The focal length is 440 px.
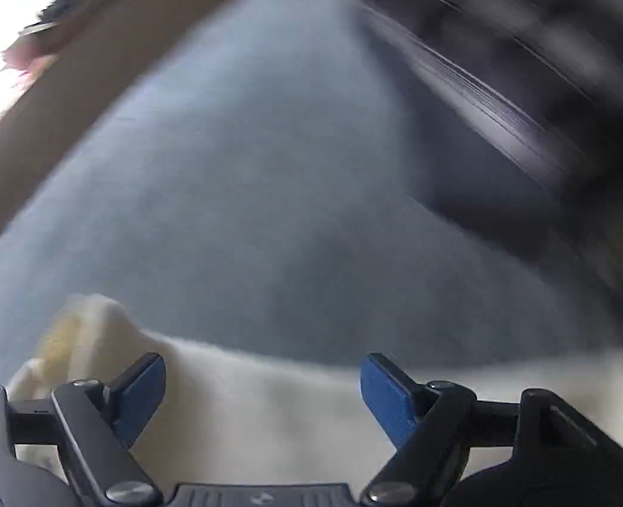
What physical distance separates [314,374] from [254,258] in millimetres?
141

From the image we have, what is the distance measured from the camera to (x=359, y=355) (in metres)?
0.307

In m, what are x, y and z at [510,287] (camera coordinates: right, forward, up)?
(0.135, 0.279, -0.021)

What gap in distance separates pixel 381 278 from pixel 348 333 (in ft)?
0.159

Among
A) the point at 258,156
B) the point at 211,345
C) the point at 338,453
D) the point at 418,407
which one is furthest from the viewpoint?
the point at 258,156

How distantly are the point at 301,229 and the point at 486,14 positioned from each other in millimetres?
244

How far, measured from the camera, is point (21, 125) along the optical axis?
135.9 centimetres

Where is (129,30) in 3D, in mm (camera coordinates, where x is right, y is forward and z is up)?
(-632, 1372, 819)

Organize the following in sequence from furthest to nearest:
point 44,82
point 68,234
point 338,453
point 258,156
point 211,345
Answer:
point 44,82 > point 68,234 > point 258,156 > point 211,345 > point 338,453

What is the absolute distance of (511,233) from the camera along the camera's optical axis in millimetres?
299

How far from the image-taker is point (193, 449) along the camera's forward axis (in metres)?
0.321

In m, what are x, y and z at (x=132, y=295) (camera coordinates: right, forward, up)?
(-0.204, 0.479, -0.047)

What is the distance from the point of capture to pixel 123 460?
0.062m

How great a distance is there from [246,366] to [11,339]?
497 mm

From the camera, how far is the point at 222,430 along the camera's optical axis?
31.8cm

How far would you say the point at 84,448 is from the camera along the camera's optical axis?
0.066 metres

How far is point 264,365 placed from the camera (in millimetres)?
337

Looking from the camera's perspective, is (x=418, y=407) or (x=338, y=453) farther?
(x=338, y=453)

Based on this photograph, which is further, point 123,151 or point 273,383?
point 123,151

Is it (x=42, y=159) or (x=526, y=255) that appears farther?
(x=42, y=159)

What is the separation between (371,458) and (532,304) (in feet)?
0.468

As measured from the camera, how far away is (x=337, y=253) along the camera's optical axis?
0.367 m

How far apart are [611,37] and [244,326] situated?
34.7cm
